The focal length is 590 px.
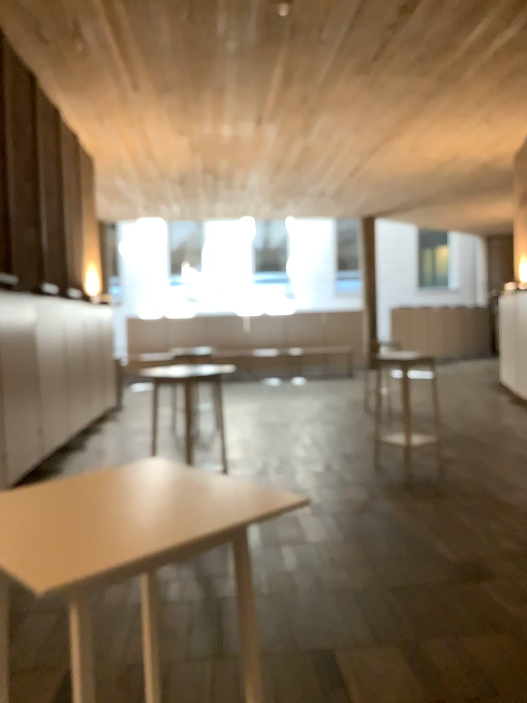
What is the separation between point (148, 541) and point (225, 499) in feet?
0.80

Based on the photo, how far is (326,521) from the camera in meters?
4.44

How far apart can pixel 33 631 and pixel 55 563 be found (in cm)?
248

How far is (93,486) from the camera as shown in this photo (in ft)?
4.53

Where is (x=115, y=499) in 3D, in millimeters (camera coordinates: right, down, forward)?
(-318, 337, 1283)

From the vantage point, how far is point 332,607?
10.5 feet

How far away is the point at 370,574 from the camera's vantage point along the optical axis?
11.7 ft

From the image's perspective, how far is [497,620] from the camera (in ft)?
9.86

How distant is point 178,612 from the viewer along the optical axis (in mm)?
3152

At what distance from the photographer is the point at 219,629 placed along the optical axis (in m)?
3.00

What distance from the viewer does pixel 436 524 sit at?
172 inches

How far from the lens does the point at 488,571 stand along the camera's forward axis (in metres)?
3.57

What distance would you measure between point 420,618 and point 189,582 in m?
1.32

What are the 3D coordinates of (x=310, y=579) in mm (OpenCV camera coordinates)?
(284, 1400, 3529)

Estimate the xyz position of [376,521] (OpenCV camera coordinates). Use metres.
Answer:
(0.85, 1.33, 4.43)
